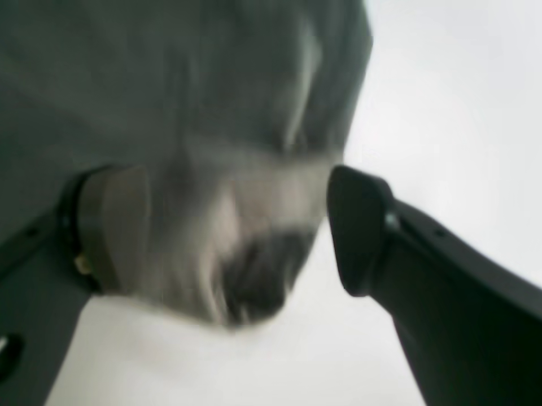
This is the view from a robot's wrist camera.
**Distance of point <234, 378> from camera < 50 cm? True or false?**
true

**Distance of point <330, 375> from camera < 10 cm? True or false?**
false

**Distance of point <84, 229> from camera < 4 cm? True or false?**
false

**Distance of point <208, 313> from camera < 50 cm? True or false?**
true

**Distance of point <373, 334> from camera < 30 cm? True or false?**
true

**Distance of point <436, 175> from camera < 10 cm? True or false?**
false

